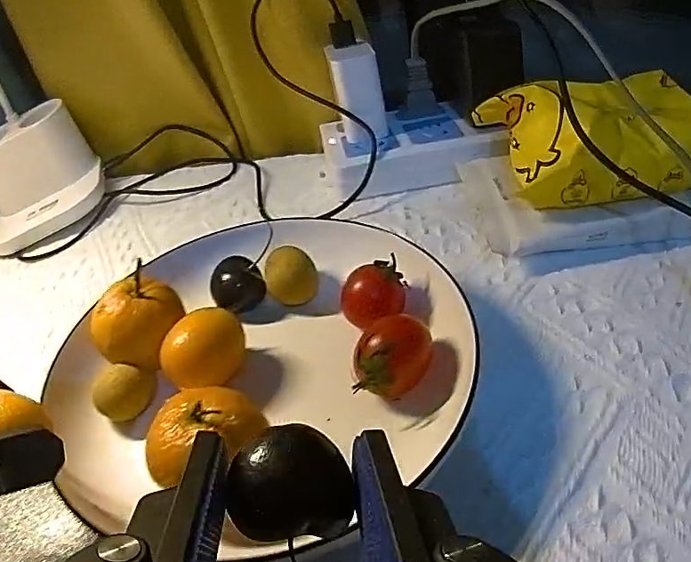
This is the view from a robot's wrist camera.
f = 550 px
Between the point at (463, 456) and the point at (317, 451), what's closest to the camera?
The point at (317, 451)
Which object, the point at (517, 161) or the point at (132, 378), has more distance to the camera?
The point at (517, 161)
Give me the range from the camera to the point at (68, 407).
20.6 cm
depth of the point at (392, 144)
33.1 cm
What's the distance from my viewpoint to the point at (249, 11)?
32.6 cm
